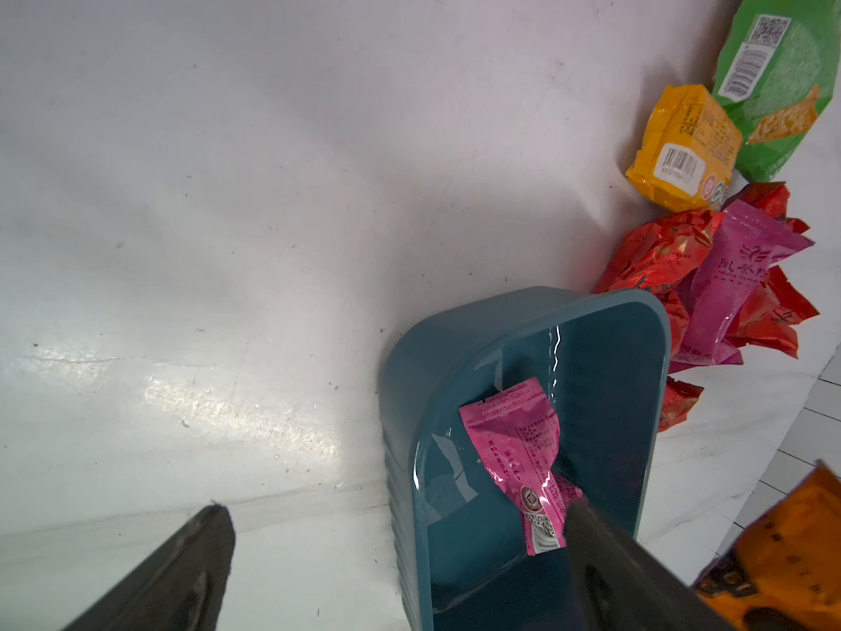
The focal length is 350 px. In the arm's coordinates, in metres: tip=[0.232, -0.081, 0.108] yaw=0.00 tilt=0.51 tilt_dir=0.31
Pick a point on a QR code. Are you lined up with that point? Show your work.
QR code: pixel (771, 24)
Going straight down, the gripper lands at: (292, 372)
Offset right in the picture ~ 0.288 m
Offset up in the picture ~ 0.165 m
Picture right, in the arm's axes = (cos(yaw), sin(yaw)) = (cos(0.00), sin(0.00)) = (1.000, 0.000)
Picture up, in the arm's axes = (-sin(yaw), cos(yaw)) = (0.000, 1.000)
Move = offset right * picture right + offset up * picture up = 0.288 * (1.000, 0.000) + 0.165 * (0.000, 1.000) = (0.288, 0.165) m
Goal = tip + move = (0.232, -0.081) + (0.288, 0.165) = (0.520, 0.084) m
Distance to move = sqrt(0.288**2 + 0.165**2) = 0.332 m
Lined up (within 0.02 m)? 0.332 >= 0.02, so no
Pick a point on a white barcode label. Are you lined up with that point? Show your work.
White barcode label: pixel (680, 167)
Going straight down, the gripper lands at: (292, 372)
Offset right in the picture ~ 0.232 m
Offset up in the picture ~ 0.090 m
Picture right, in the arm's axes = (cos(yaw), sin(yaw)) = (cos(0.00), sin(0.00)) = (1.000, 0.000)
Picture up, in the arm's axes = (-sin(yaw), cos(yaw)) = (0.000, 1.000)
Move = offset right * picture right + offset up * picture up = 0.232 * (1.000, 0.000) + 0.090 * (0.000, 1.000) = (0.232, 0.090) m
Goal = tip + move = (0.232, -0.081) + (0.232, 0.090) = (0.464, 0.009) m
Distance to move = sqrt(0.232**2 + 0.090**2) = 0.249 m
Lined up (within 0.02 m)? 0.249 >= 0.02, so no
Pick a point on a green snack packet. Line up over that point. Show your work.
Green snack packet: pixel (778, 60)
Going straight down, the gripper lands at: (292, 372)
Offset right in the picture ~ 0.291 m
Offset up in the picture ~ 0.147 m
Picture right, in the arm's axes = (cos(yaw), sin(yaw)) = (cos(0.00), sin(0.00)) = (1.000, 0.000)
Picture up, in the arm's axes = (-sin(yaw), cos(yaw)) = (0.000, 1.000)
Move = offset right * picture right + offset up * picture up = 0.291 * (1.000, 0.000) + 0.147 * (0.000, 1.000) = (0.291, 0.147) m
Goal = tip + move = (0.232, -0.081) + (0.291, 0.147) = (0.523, 0.066) m
Distance to move = sqrt(0.291**2 + 0.147**2) = 0.326 m
Already lined up (within 0.02 m)? 0.326 >= 0.02, so no
